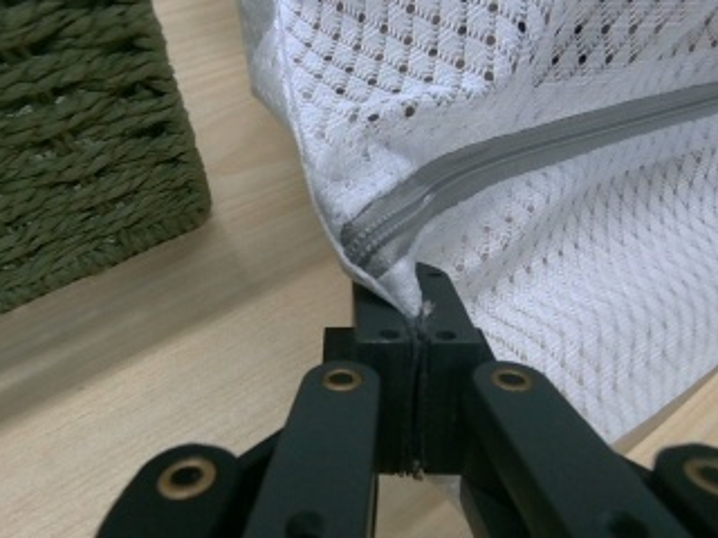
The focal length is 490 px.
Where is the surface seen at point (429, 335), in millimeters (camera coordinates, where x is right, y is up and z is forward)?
(12, -11, 83)

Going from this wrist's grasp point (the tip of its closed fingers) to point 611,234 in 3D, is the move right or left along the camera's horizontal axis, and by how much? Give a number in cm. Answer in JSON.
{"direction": "right", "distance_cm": 8.2}

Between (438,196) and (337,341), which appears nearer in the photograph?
(337,341)

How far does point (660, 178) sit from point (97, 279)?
20.4cm

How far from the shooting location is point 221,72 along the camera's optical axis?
0.717 ft

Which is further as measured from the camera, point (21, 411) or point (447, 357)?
point (21, 411)

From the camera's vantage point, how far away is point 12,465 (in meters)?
0.126

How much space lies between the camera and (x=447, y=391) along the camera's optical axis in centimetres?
8.0

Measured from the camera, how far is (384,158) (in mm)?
123

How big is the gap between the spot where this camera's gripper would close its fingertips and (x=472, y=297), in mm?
48

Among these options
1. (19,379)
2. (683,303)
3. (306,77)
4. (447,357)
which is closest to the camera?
(447,357)

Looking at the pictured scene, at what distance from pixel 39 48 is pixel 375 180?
3.11 inches

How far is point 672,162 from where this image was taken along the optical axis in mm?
185

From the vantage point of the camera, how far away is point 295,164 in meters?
0.192

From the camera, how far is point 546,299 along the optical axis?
16.0 centimetres

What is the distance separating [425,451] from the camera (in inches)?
3.20

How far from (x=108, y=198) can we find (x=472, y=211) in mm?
107

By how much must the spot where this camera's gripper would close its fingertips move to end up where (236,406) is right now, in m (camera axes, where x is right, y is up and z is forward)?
(-0.044, -0.032, 0.026)

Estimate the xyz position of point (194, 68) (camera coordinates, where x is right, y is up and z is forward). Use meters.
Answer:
(-0.074, 0.091, 0.219)

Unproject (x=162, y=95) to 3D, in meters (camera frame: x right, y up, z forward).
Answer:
(-0.052, 0.046, 0.128)

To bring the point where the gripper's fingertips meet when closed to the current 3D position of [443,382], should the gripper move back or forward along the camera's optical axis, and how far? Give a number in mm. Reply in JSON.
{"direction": "back", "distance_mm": 33}

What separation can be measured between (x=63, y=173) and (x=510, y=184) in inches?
5.15

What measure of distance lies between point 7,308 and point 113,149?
6.0cm

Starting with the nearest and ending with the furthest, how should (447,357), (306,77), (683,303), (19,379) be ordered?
(447,357)
(306,77)
(19,379)
(683,303)

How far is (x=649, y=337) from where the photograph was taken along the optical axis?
0.154 metres

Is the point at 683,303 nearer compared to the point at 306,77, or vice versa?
the point at 306,77
